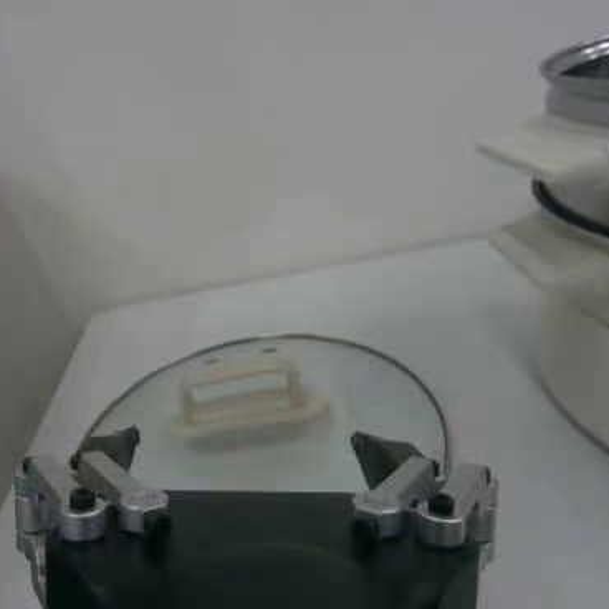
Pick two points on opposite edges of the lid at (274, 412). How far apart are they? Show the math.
Actual span ≈ 27.2 cm
Edges: (107, 410), (443, 416)
Span in the image = √((443 - 107)² + (416 - 410)²) = 336 px
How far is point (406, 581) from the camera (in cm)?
12.4
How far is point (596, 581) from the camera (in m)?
0.27
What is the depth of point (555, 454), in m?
0.34
